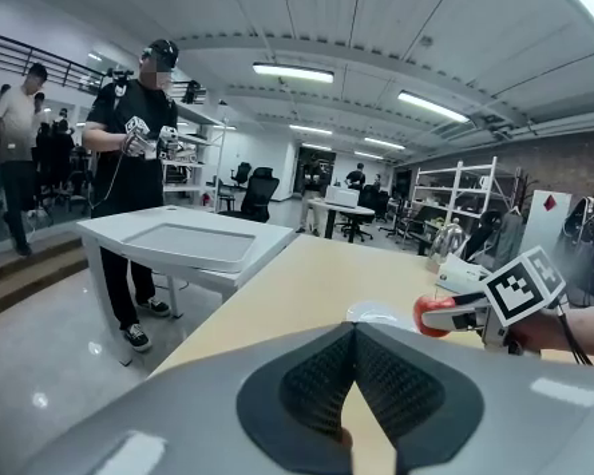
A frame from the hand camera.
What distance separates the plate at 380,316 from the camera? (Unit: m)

0.40 m

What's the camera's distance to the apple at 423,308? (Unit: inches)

11 in

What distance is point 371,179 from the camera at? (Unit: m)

5.10 m

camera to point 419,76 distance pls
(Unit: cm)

183 cm

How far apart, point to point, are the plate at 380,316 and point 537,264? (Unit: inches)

13 in

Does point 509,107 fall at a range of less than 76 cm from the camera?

No

